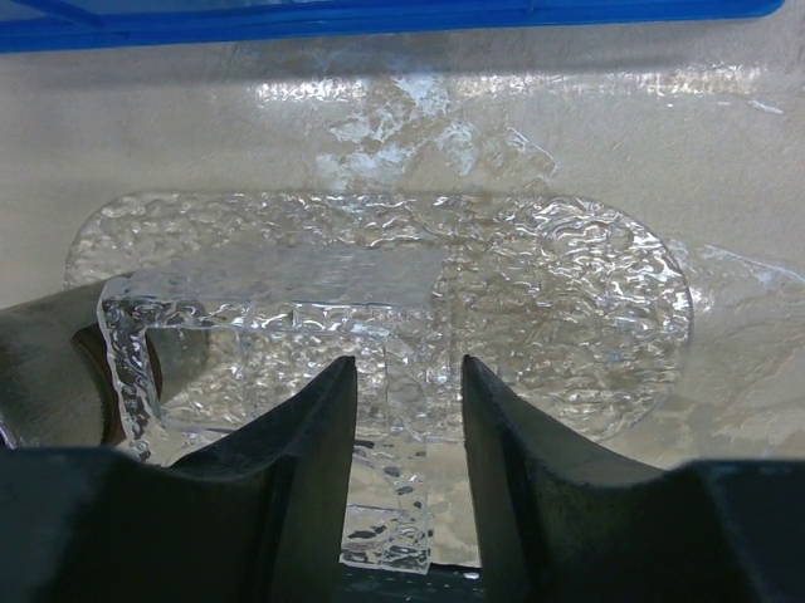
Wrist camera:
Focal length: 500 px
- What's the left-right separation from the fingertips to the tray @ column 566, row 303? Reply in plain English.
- Seen from the wrist camera, the tray @ column 566, row 303 is offset from the fingertips by 6.8 cm to the right.
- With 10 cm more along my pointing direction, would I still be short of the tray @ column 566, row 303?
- No
